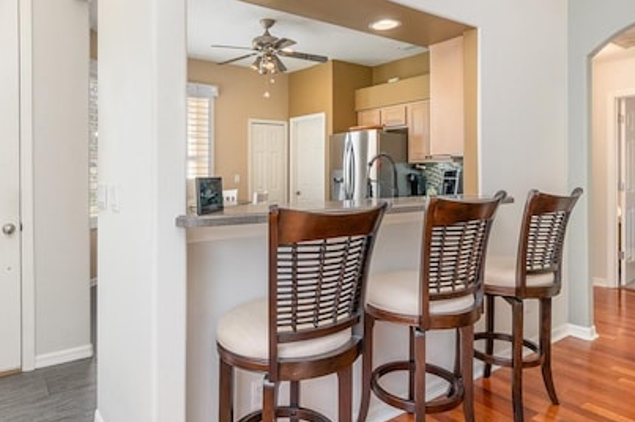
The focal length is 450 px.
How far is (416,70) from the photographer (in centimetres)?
599

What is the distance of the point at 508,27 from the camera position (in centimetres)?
295

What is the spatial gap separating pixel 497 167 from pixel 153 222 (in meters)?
2.28

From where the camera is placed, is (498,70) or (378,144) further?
(378,144)

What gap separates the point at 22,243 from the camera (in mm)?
2766

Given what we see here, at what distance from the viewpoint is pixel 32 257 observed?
2.80 metres

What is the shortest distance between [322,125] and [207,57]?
1819mm

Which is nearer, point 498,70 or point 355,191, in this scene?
point 498,70

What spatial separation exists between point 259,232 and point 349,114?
15.6 ft

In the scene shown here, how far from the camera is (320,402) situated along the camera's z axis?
2.12m

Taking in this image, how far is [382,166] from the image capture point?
17.2 feet

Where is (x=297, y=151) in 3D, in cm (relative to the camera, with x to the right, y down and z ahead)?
(-33, -92, 677)

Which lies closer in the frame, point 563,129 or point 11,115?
point 11,115

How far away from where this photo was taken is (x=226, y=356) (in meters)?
1.54

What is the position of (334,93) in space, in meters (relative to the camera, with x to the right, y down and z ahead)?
(0.23, -1.66, 6.15)

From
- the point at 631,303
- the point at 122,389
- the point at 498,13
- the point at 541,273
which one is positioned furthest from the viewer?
the point at 631,303

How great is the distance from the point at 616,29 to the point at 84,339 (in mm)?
4369

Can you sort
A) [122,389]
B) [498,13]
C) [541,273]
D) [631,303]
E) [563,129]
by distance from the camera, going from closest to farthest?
[122,389]
[541,273]
[498,13]
[563,129]
[631,303]

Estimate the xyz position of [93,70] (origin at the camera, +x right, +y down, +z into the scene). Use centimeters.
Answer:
(-217, -137, 413)

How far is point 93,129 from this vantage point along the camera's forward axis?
4.01 meters

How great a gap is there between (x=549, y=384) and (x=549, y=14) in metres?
2.56

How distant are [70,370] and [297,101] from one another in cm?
480

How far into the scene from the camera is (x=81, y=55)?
287cm
